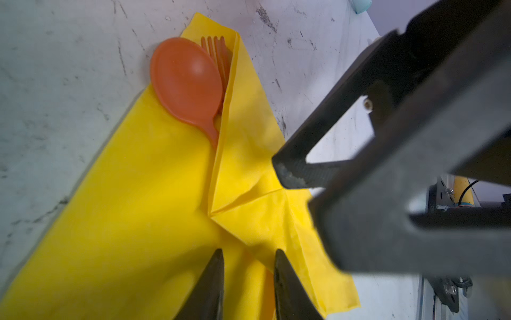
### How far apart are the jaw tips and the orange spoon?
Looks like 9.8 centimeters.

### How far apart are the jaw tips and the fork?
Looks like 12.0 centimeters.

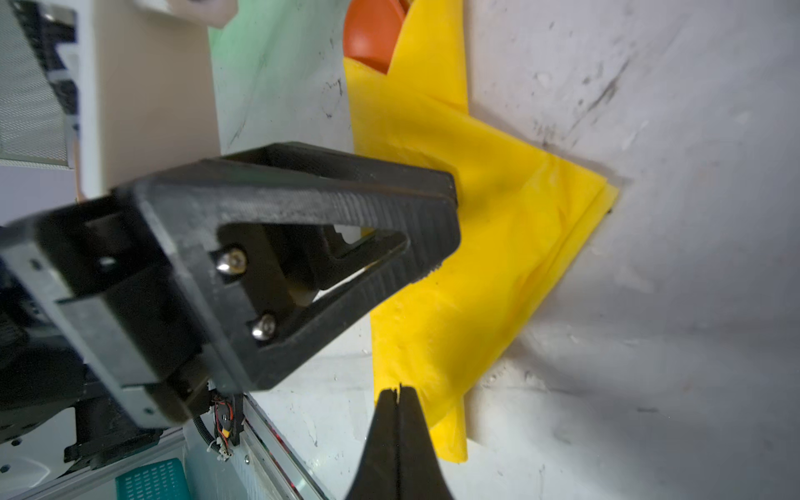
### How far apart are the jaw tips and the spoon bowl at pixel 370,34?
Looks like 13.8 centimeters.

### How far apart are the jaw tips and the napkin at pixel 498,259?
Looks like 6.0 centimeters.

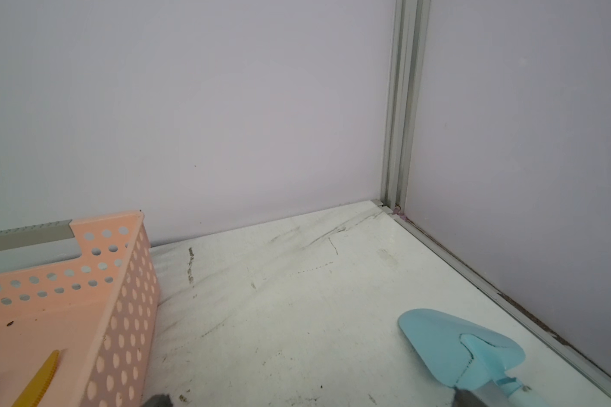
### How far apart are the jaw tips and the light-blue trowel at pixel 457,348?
Looks like 16.3 centimeters.

